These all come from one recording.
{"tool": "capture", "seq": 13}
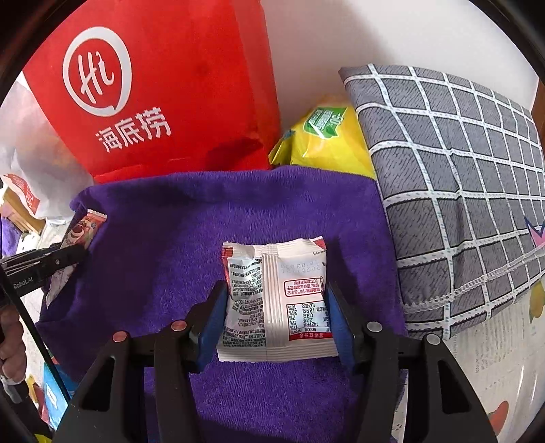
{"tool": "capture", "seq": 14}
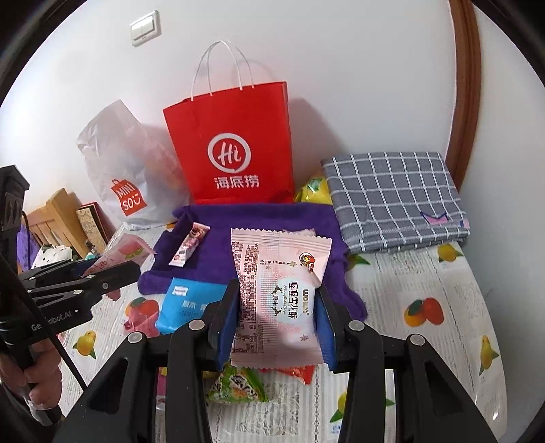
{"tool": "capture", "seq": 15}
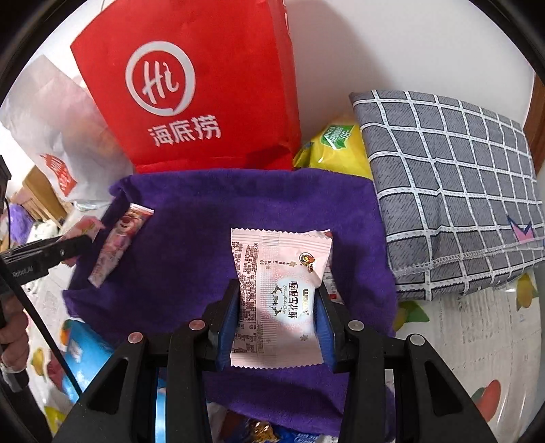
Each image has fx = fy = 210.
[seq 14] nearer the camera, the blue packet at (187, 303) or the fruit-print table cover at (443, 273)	The blue packet.
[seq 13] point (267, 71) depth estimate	149 mm.
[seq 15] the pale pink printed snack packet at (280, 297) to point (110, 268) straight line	214 mm.
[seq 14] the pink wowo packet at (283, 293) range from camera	104 mm.
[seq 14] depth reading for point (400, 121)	402 mm.
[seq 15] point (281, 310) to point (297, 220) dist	119 mm.
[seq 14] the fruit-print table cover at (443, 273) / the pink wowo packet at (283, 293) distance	372 mm.
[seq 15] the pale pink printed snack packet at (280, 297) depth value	99 mm.
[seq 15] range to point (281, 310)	98 mm.
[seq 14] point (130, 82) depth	343 mm.
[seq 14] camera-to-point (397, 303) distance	281 mm.
